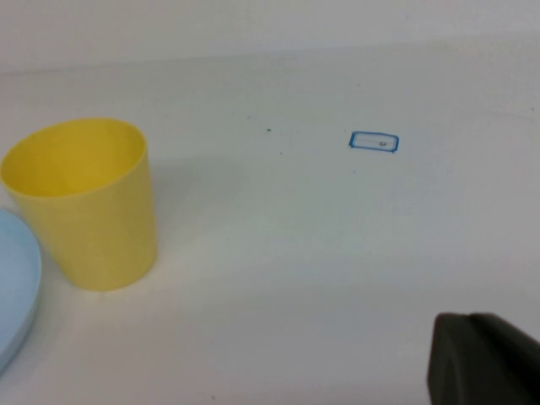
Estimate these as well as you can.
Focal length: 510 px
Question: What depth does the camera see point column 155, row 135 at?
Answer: 45.3 cm

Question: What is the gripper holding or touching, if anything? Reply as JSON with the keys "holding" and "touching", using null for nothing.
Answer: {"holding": null, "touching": null}

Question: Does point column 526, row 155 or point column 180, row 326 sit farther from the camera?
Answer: point column 526, row 155

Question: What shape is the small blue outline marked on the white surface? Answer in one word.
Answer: Rectangle

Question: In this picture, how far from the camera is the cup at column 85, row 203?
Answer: 26.8 cm

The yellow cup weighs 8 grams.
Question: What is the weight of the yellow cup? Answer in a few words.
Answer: 8 grams

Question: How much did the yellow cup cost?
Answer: Can't tell from the photo.

